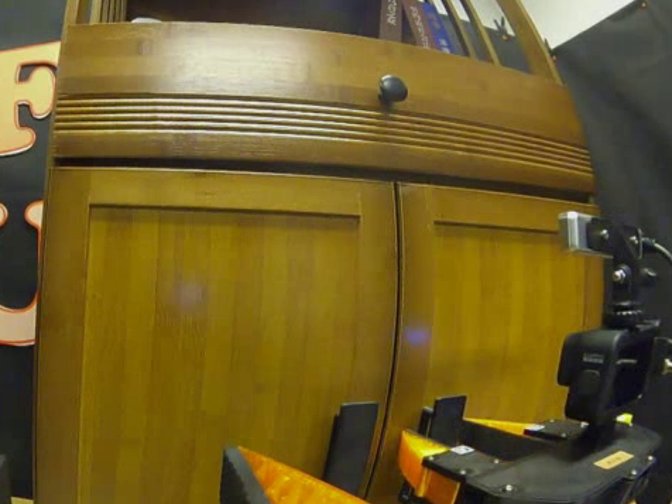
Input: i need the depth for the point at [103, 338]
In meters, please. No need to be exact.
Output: ~0.29 meters
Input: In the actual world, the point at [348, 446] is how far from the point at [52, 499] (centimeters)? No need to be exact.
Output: ~25 centimeters
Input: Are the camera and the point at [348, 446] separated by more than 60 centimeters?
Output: No
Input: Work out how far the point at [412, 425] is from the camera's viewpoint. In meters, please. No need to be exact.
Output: ~0.38 meters
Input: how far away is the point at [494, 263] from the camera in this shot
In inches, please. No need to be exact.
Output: ~17 inches
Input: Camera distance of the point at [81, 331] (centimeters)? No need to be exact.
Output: ~29 centimeters
